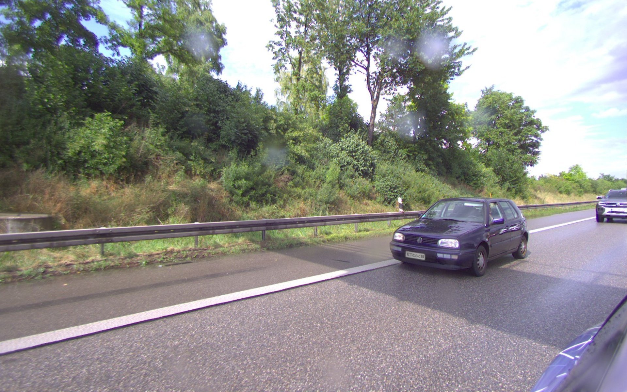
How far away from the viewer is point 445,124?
27.0m

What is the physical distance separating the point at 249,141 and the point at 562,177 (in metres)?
77.6

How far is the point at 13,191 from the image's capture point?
8.85m

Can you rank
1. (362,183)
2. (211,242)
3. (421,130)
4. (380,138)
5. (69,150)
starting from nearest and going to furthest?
(211,242)
(69,150)
(362,183)
(380,138)
(421,130)

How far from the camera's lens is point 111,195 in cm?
1026

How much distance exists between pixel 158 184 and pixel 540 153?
134 feet

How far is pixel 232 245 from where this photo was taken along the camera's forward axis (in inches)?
330

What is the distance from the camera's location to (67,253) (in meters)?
6.70

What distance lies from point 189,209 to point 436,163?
2141cm

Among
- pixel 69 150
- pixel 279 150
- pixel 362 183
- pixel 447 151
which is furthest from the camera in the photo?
pixel 447 151

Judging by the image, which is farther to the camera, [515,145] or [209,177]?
[515,145]

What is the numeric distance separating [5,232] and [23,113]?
5.10 meters

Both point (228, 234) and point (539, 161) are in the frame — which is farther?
point (539, 161)

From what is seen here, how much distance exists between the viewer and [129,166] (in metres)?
11.3

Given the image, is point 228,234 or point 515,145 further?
point 515,145

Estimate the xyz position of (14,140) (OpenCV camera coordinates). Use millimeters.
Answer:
(-8655, -1469, 9504)

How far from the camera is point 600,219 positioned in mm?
18519

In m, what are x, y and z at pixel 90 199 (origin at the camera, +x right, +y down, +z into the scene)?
(-6.35, 0.20, 9.42)

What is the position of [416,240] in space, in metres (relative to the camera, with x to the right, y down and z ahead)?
(2.04, 0.89, 6.19)

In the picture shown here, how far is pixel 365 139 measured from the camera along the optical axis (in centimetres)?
2209

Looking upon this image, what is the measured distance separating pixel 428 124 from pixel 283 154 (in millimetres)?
14685

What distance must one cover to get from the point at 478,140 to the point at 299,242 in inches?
1330

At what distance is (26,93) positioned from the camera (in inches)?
402
